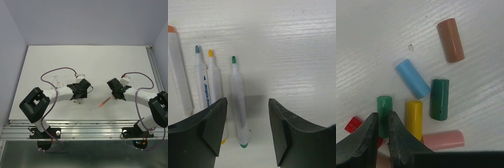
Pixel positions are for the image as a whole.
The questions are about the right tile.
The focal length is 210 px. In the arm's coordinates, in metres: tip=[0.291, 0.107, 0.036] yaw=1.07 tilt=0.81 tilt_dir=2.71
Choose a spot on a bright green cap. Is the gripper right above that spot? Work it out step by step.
Bright green cap: at (383, 105)
Going straight down, the gripper lands at: (384, 115)
Error right in the picture ≈ 0.000 m
Error up in the picture ≈ 0.008 m
Picture right, in the arm's axes = (cos(yaw), sin(yaw)) = (cos(1.07), sin(1.07)) = (0.480, 0.877)
Picture up, in the arm's axes = (-sin(yaw), cos(yaw)) = (-0.877, 0.480)
Move = error right * picture right + error up * picture up = 0.000 * (0.480, 0.877) + 0.008 * (-0.877, 0.480) = (-0.007, 0.004) m
Target = tip + move = (0.291, 0.107) + (-0.007, 0.004) = (0.284, 0.111) m
Distance to move = sqrt((-0.007)^2 + 0.004^2) = 0.008 m
Lined up (within 0.02 m)? 0.008 < 0.02, so yes
